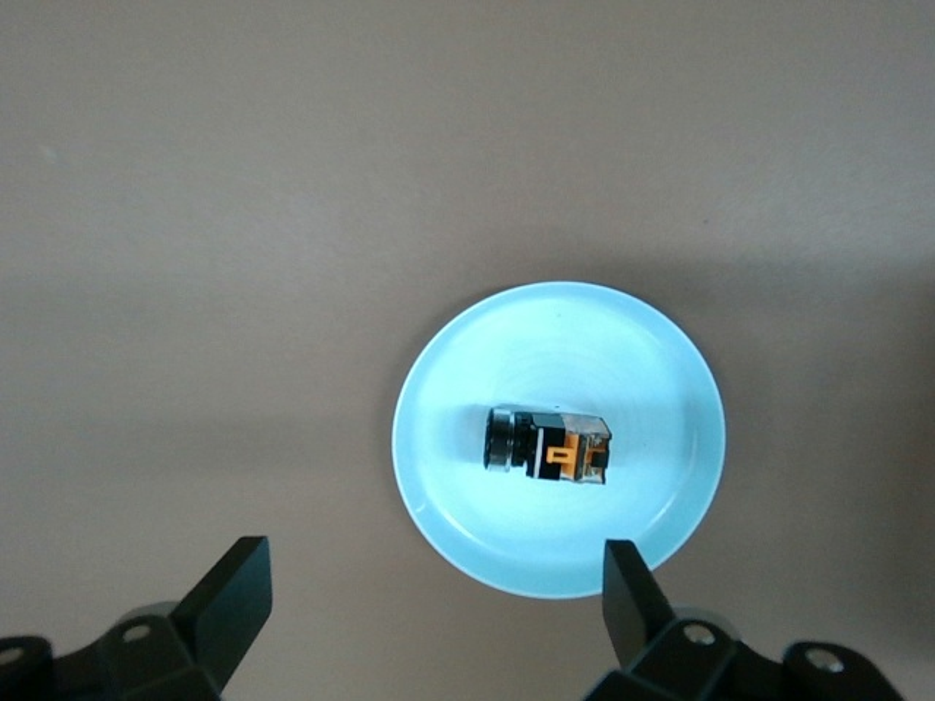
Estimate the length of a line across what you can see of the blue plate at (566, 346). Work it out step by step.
Real span ~ 18.7 cm
Opposite edges: (406, 506), (708, 370)
Span in pixels = sqrt((708 - 406)**2 + (506 - 370)**2) = 331 px
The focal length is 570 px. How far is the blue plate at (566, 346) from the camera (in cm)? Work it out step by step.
Depth = focal length * real span / span in pixels = 570 * 18.7 / 331 = 32.2 cm
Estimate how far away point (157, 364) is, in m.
0.33
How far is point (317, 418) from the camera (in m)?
0.34
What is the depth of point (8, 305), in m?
0.33
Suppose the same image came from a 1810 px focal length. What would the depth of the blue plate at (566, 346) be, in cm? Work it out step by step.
Depth = focal length * real span / span in pixels = 1810 * 18.7 / 331 = 102.3 cm
